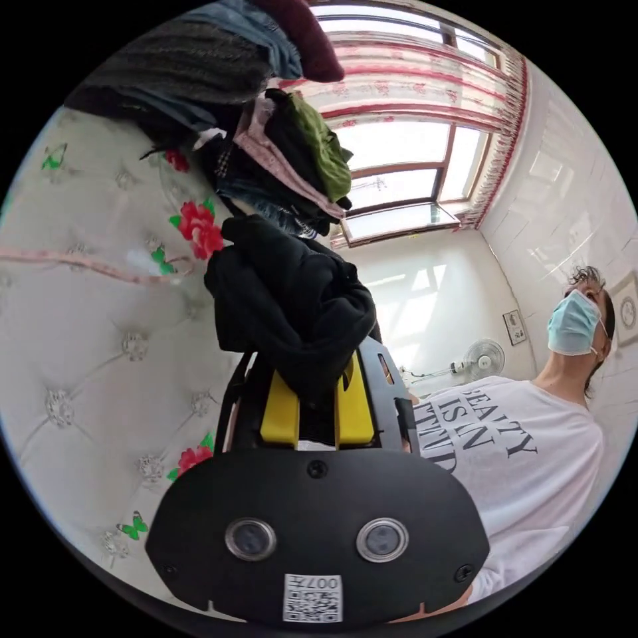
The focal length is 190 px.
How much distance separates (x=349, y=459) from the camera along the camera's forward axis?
0.048m

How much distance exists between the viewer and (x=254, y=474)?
0.042 m

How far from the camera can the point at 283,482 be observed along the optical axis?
0.041 metres

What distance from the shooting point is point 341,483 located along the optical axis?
0.137ft

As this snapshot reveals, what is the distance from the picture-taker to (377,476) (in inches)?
1.69

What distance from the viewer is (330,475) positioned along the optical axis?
44 millimetres

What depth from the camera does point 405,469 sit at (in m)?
0.044
